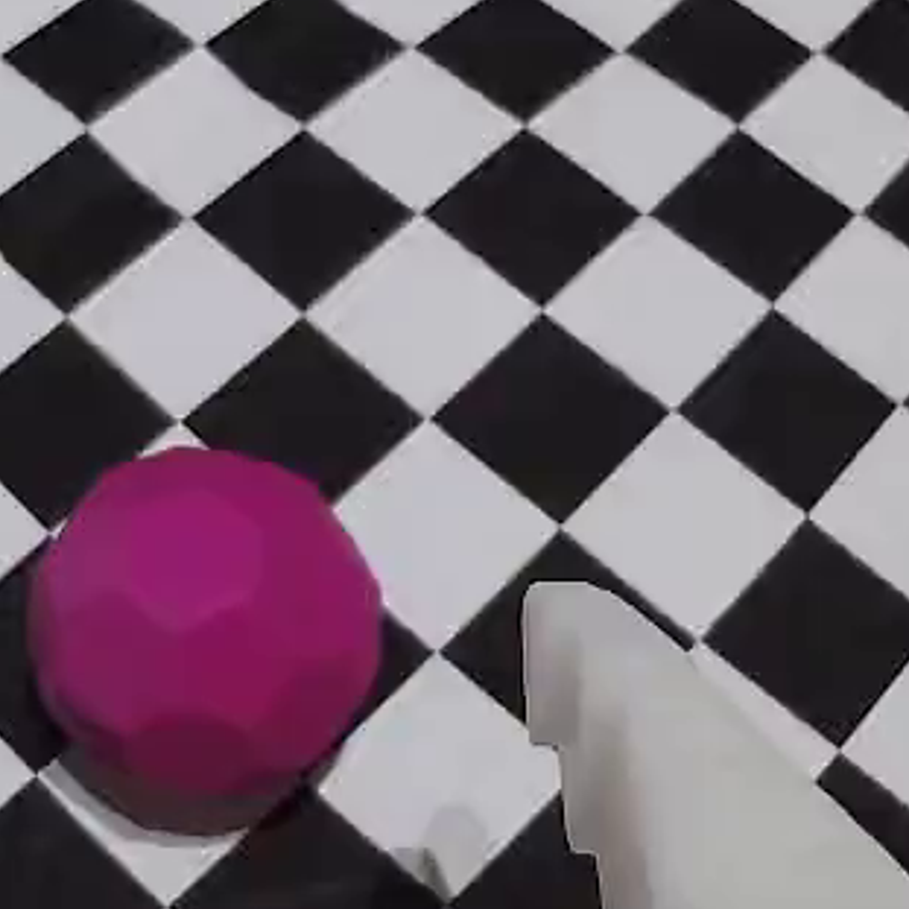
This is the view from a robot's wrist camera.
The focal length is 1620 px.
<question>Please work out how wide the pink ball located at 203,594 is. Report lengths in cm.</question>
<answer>3.2</answer>
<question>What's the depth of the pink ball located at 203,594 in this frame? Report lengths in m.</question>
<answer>0.138</answer>
